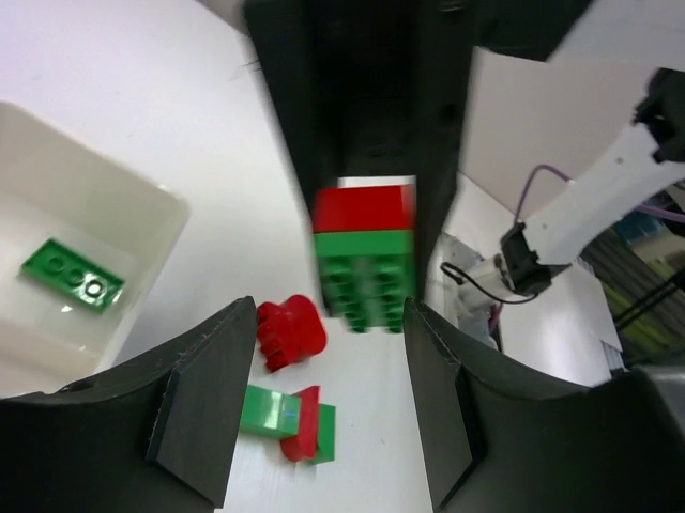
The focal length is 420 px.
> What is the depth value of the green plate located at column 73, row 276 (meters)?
about 0.323m
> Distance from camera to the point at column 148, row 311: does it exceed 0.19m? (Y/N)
Y
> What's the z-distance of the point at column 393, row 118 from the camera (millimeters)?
about 183mm
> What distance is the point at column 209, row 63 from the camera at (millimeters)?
about 547mm
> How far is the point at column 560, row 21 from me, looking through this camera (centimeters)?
about 21.2cm
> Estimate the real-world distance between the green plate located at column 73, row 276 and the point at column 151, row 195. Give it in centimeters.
about 8.9cm
